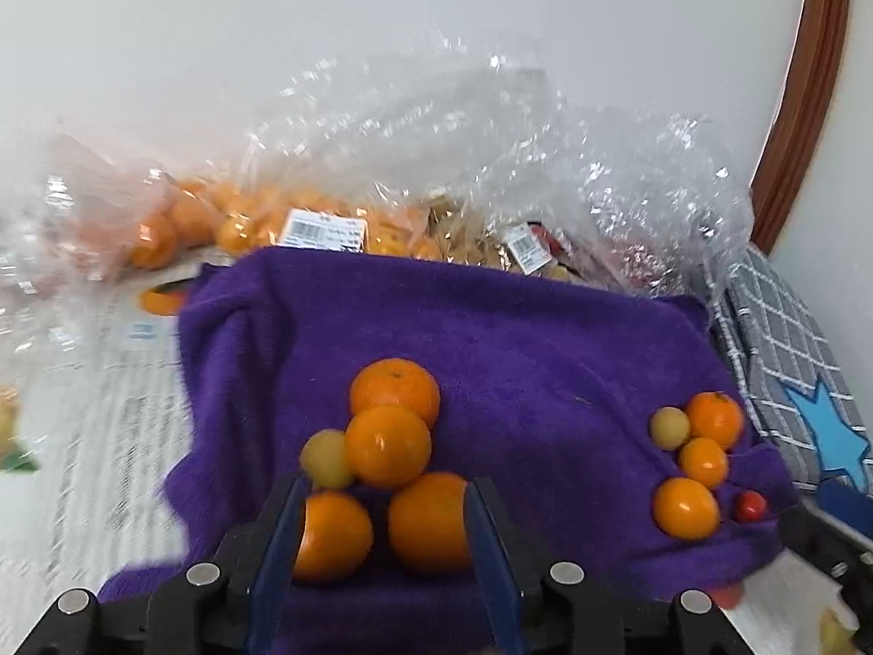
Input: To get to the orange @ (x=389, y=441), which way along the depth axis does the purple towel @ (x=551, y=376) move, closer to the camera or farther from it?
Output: closer
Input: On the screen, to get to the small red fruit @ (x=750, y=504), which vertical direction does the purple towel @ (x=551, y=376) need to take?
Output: down
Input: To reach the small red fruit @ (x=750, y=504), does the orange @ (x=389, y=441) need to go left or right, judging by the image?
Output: right
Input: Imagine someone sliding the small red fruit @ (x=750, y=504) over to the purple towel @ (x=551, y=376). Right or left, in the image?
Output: left
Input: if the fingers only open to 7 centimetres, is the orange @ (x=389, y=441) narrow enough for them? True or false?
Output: true
